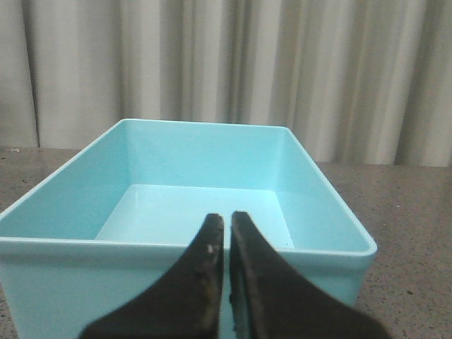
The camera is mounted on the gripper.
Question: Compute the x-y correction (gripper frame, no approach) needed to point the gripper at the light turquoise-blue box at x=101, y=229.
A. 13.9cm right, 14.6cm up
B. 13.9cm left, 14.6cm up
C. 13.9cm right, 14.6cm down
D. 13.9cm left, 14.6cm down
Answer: D

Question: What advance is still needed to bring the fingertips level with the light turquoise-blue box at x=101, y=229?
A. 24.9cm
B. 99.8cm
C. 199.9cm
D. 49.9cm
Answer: A

